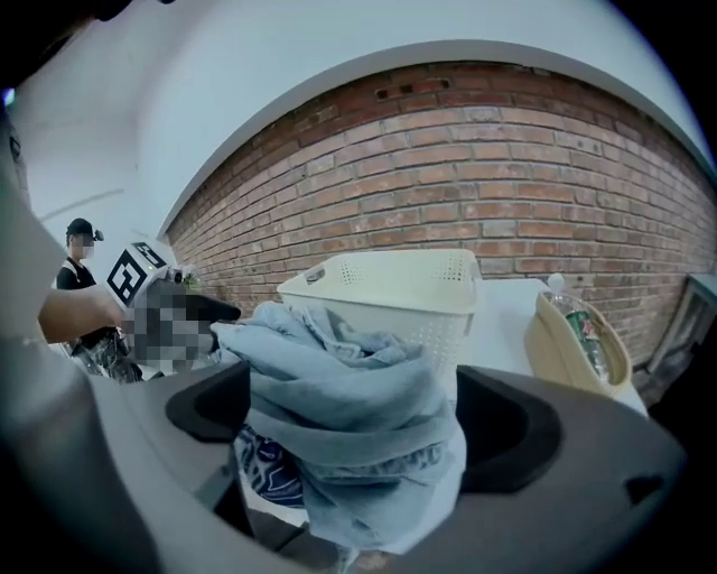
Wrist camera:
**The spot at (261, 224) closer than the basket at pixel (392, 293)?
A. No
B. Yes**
A

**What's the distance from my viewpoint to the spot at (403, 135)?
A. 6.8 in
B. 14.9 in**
B

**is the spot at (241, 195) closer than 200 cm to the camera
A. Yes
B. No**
A

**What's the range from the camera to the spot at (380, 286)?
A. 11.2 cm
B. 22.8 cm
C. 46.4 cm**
C

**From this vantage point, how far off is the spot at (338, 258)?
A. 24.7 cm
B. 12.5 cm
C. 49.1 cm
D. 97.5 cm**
C

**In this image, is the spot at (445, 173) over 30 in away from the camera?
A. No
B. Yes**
A

